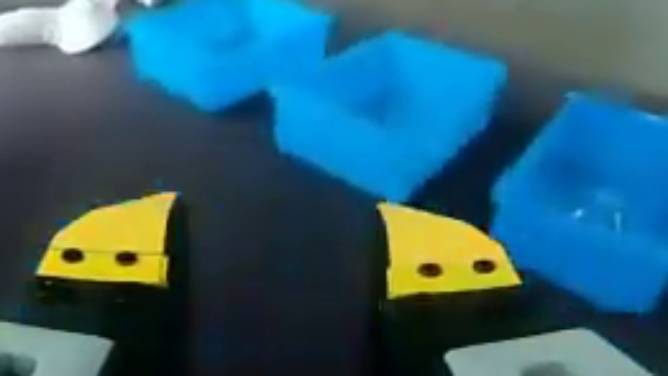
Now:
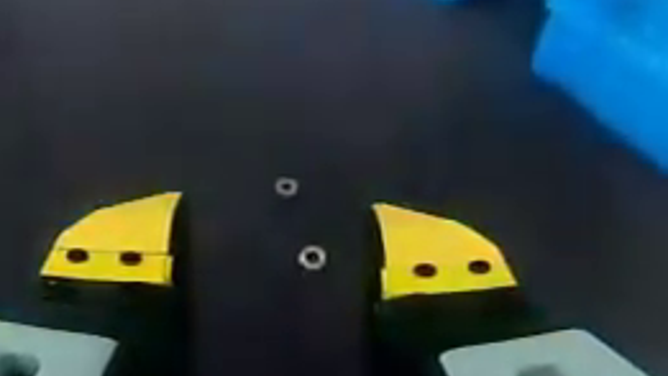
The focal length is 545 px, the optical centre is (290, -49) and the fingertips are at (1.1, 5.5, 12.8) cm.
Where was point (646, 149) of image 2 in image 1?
[612, 302]
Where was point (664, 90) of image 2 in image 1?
[621, 251]
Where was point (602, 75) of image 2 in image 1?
[558, 252]
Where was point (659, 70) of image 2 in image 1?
[614, 233]
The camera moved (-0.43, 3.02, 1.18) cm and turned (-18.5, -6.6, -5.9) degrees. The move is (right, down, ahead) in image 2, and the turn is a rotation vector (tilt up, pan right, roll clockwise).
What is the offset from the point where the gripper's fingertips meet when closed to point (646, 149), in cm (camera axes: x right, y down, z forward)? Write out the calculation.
In image 1: (612, 302)
Lens distortion: noticeable, but triangulation still works here
Without the rotation = (612, 302) rotated by (18.5, 6.6, 5.9) degrees = (619, 134)
Disparity in x = 619 - 646 = -27 px
Pixels from centre = 619 - 290 = 329 px
Depth = (focal length * move right - pixels from centre * move ahead) / disparity = (545 * (-0.43) - 329 * 1.18) / (-27) = (-234.35 - 388.22) / (-27) = -622.57 / (-27) = 23.1 cm
Right of the camera: about 19.0 cm
Down from the camera: about 10.5 cm
Offset = (right, down, depth) - fingertips = (19.0, 10.5, 23.1) - (1.1, 5.5, 12.8) = (17.9, 5.0, 10.3) cm
Between the fingers? no
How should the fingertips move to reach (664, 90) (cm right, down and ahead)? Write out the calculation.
In image 1: (621, 251)
Lens distortion: too large to triangulate
Estimated depth: about 20.9 cm
Right of the camera: about 17.8 cm
Down from the camera: about 6.6 cm
Offset = (right, down, depth) - fingertips = (17.8, 6.6, 20.9) - (1.1, 5.5, 12.8) = (16.7, 1.1, 8.1) cm
Between the fingers? no
